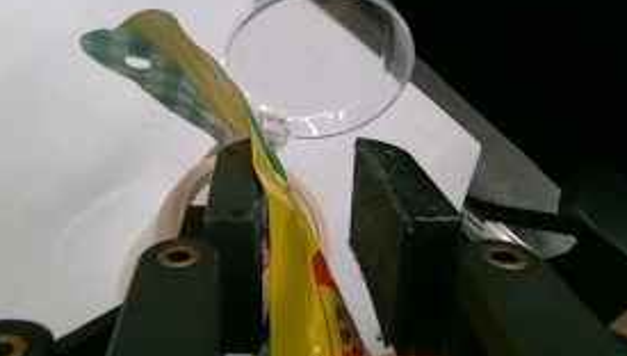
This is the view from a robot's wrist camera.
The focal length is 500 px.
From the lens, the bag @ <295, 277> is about 85 millimetres away.
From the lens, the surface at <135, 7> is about 356 millimetres away.
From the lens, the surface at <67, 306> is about 252 millimetres away.
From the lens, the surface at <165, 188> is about 310 millimetres away.
